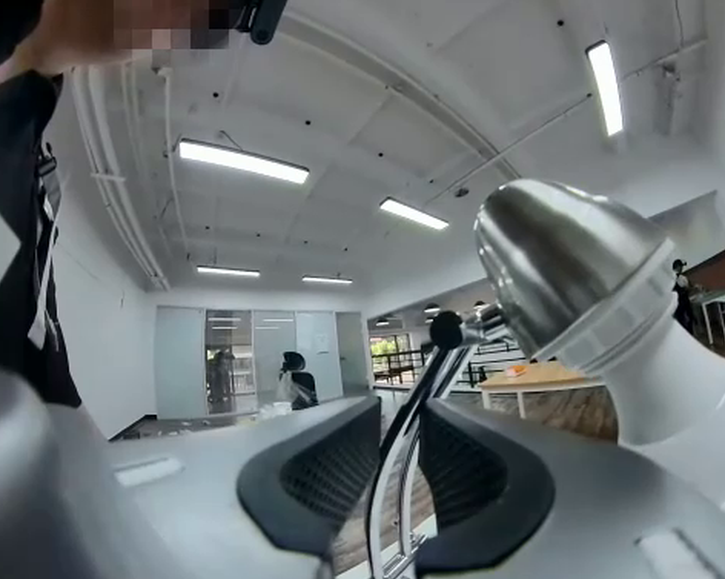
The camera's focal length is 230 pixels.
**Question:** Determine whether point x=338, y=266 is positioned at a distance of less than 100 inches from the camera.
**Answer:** Nope

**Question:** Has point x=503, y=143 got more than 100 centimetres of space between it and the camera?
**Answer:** Yep

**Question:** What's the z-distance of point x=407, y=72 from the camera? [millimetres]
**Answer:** 1553 millimetres, roughly.

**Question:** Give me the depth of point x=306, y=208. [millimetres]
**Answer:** I'd estimate 3934 millimetres.

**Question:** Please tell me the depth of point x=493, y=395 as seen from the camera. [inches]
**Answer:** About 134.0 inches from the camera.

